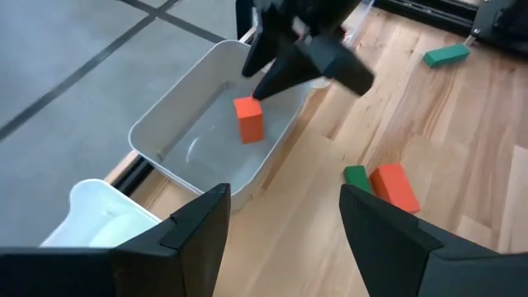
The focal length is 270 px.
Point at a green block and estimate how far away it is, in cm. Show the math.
Position in the image: (448, 54)
Edge pixels: (424, 61), (468, 50)
Size in pixels = sqrt((468 - 424)^2 + (61 - 50)^2) = 45 px
Physical size ≈ 7.8 cm
Depth = focal length * physical size / size in pixels = 270 * 7.8 / 45 = 46.8 cm
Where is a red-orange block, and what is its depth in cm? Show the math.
Position in the image: (246, 104)
Edge pixels: (238, 121), (262, 117)
Size in pixels = sqrt((262 - 238)^2 + (121 - 117)^2) = 24 px
Physical size ≈ 2.9 cm
Depth = focal length * physical size / size in pixels = 270 * 2.9 / 24 = 32.6 cm
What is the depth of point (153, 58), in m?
1.612
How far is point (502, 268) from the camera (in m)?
0.045
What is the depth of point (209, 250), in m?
0.076
